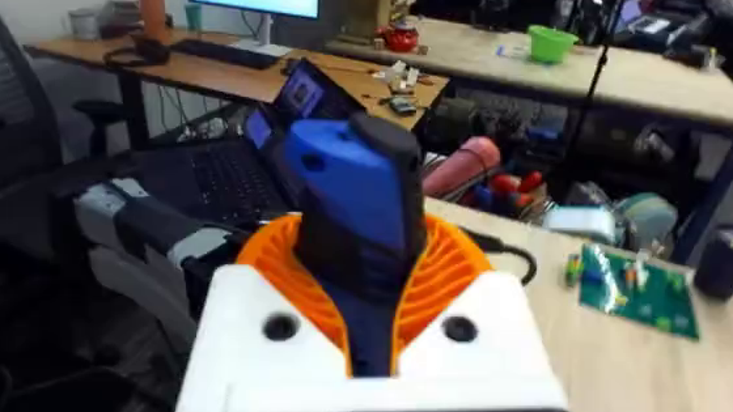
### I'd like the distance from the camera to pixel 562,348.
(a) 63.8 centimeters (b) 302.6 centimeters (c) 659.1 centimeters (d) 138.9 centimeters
(a) 63.8 centimeters

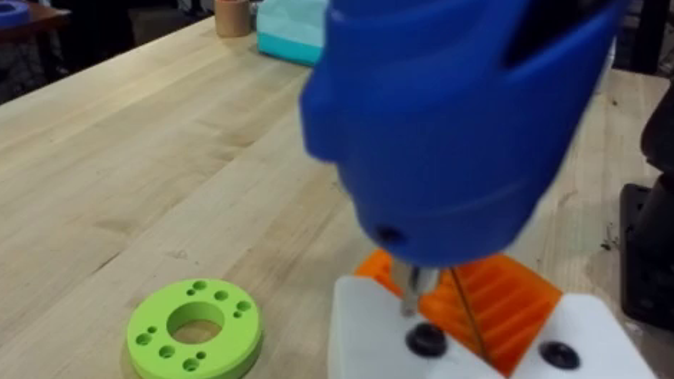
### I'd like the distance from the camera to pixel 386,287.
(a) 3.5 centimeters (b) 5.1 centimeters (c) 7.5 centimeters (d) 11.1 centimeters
(d) 11.1 centimeters

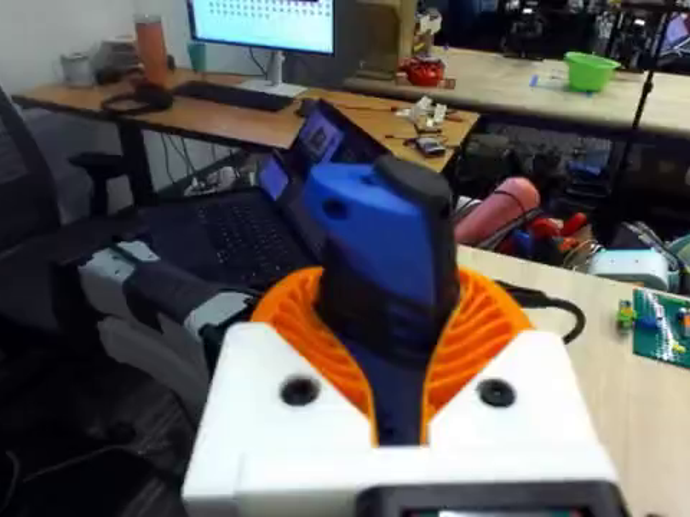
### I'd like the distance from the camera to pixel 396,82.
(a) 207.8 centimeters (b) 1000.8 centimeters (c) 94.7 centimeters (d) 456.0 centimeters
(a) 207.8 centimeters

